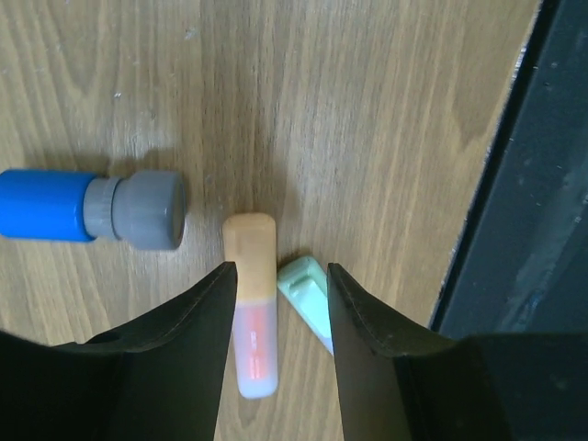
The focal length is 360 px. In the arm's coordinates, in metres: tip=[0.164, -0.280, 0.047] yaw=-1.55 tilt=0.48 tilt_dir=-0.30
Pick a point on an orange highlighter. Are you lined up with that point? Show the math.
Orange highlighter: pixel (250, 249)
Going straight down, the gripper lands at: (275, 247)
Error right in the image ≈ -0.011 m
Error up in the image ≈ 0.001 m
Image right, in the arm's axes = (cos(yaw), sin(yaw)) = (cos(-1.55), sin(-1.55)) = (0.021, -1.000)
Image up, in the arm's axes = (-sin(yaw), cos(yaw)) = (1.000, 0.021)
Move = error right * image right + error up * image up = -0.011 * (0.021, -1.000) + 0.001 * (1.000, 0.021) = (0.001, 0.011) m
Goal = tip + move = (0.164, -0.280) + (0.001, 0.011) = (0.165, -0.269) m
Length of the move = sqrt(0.001^2 + 0.011^2) = 0.011 m
Lined up (within 0.02 m)? 0.011 < 0.02, so yes
